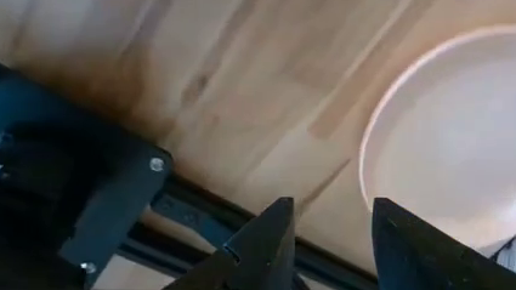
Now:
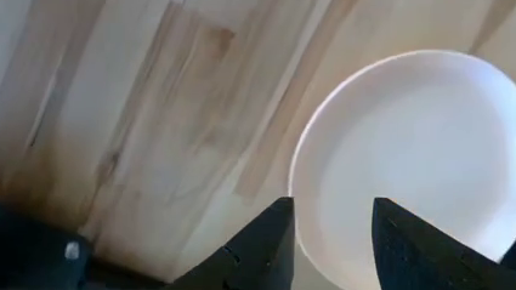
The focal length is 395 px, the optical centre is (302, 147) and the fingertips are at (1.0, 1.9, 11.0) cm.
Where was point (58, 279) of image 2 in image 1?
[138, 189]
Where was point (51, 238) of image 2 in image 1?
[134, 148]
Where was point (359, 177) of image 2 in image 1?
[424, 139]
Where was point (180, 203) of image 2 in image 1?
[255, 132]
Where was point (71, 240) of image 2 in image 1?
[156, 155]
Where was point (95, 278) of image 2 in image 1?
[167, 191]
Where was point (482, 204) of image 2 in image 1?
out of view
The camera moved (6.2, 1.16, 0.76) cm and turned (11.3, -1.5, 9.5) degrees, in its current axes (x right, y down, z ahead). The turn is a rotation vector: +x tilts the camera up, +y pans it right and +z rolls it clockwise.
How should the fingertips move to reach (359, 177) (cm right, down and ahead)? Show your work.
Same point in image 1: (424, 139)
Lens distortion: small
With the camera's turn undone = (424, 139) rotated by (-11.3, 1.5, -9.5) degrees = (440, 196)
Disparity in x = 440 − 359 = 81 px
Pixels from centre = 440 − 302 = 138 px
Depth = (focal length × move right − pixels from centre × move ahead) / disparity = (395 × 6.2 − 138 × 0.76) / 81 = (2449 − 104.88) / 81 = 2344.12 / 81 = 28.9 cm
Right of the camera = (x − centre x) × depth / focal length = (359 − 302) × 28.9 / 395 = 4.2 cm
Down from the camera = (y − centre y) × depth / focal length = (177 − 147) × 28.9 / 395 = 2.2 cm
Offset = (right, down, depth) − fingertips = (4.2, 2.2, 28.9) − (1.0, 1.9, 11.0) = (3.2, 0.3, 17.9) cm
If I closed now, would that point be between the fingertips? no
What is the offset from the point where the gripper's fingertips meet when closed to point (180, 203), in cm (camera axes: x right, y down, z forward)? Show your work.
Same point in image 1: (255, 132)
Lens distortion: small
With the camera's turn undone = (255, 132) rotated by (-11.3, 1.5, -9.5) degrees = (270, 217)
Disparity in x = 270 − 180 = 90 px
Pixels from centre = 270 − 302 = -32 px
Depth = (focal length × move right − pixels from centre × move ahead) / disparity = (395 × 6.2 − (-32) × 0.76) / 90 = (2449 − (-24.32)) / 90 = 2473.32 / 90 = 27.5 cm
Right of the camera = (x − centre x) × depth / focal length = (180 − 302) × 27.5 / 395 = -8.5 cm
Down from the camera = (y − centre y) × depth / focal length = (203 − 147) × 27.5 / 395 = 3.9 cm
Offset = (right, down, depth) − fingertips = (-8.5, 3.9, 27.5) − (1.0, 1.9, 11.0) = (-9.5, 2.0, 16.5) cm
If I closed now, would that point be between the fingertips? no
